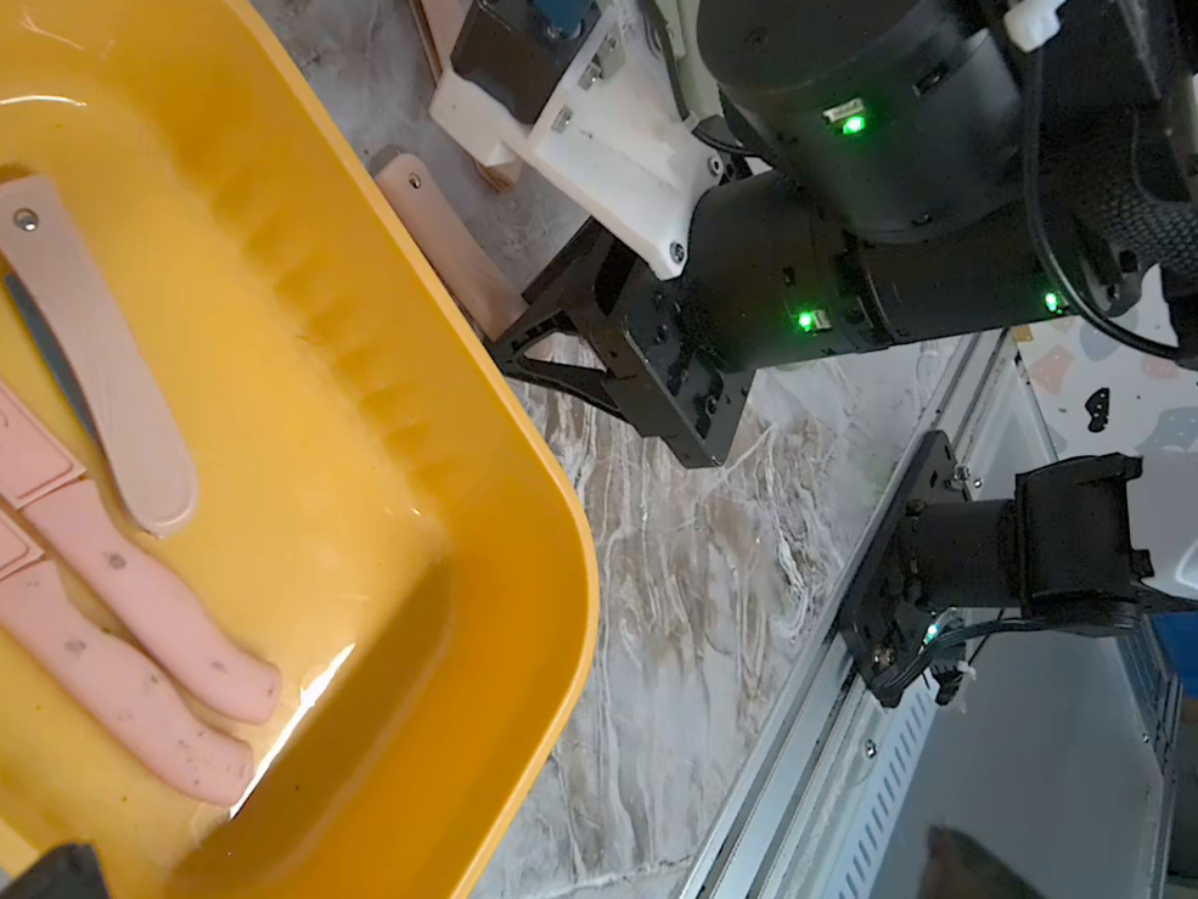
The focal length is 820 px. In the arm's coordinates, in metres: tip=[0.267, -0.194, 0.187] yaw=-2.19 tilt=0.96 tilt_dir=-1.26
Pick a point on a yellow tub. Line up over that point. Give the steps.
Yellow tub: at (393, 869)
Spot straight below the gripper: (109, 744)
Error right in the image: about 0.067 m
Error up in the image: about -0.032 m
Image right, in the arm's axes = (cos(yaw), sin(yaw)) = (cos(-2.19), sin(-2.19)) = (-0.580, -0.814)
Image up, in the arm's axes = (-sin(yaw), cos(yaw)) = (0.814, -0.580)
Move = error right * image right + error up * image up = 0.067 * (-0.580, -0.814) + (-0.032) * (0.814, -0.580) = (-0.065, -0.036) m
New position = tip + move = (0.267, -0.194) + (-0.065, -0.036) = (0.202, -0.230) m
Length of the move = sqrt((-0.065)^2 + (-0.036)^2) = 0.074 m
Already lined up (within 0.02 m)? 0.074 >= 0.02, so no
